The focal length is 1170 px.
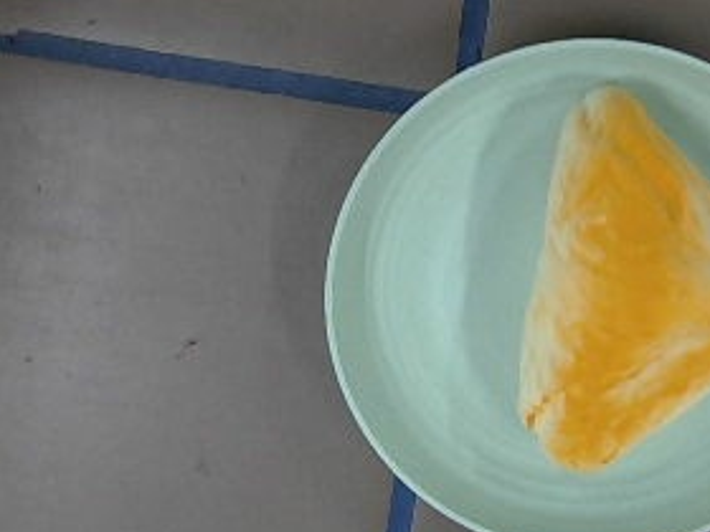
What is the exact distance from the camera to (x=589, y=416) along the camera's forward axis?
430mm

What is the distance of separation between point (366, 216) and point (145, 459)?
0.466 feet

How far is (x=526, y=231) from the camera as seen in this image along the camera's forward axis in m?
0.451

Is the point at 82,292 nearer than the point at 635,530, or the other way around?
the point at 635,530

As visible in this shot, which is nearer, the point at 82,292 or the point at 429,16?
the point at 429,16

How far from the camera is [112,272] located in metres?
0.485

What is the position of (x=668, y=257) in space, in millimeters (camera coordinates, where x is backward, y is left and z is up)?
(-404, -110, 3)

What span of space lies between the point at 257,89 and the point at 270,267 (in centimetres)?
7.1

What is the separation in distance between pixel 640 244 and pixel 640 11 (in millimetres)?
94

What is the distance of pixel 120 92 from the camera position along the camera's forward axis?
0.469 m

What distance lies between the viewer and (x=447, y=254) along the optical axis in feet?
1.498

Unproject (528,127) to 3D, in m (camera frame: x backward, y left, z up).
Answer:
(-0.441, -0.066, 0.053)

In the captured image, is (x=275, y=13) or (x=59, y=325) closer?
(x=275, y=13)

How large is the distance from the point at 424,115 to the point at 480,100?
0.022 metres

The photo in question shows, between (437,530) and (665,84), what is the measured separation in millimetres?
204

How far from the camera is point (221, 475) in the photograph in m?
0.496

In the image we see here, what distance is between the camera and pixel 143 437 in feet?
1.633

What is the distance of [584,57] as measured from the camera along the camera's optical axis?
422 millimetres

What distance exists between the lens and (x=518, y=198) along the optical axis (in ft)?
1.471

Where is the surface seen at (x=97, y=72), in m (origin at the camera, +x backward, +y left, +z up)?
(-0.468, 0.100, 0.076)

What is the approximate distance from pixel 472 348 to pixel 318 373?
6.4 centimetres
